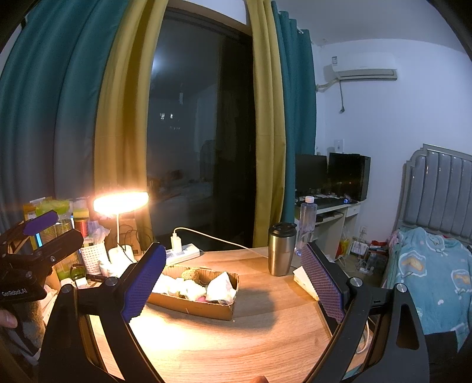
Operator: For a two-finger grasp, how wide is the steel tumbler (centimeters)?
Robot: about 8.1 centimetres
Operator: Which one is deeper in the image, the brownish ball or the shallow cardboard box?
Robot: the brownish ball
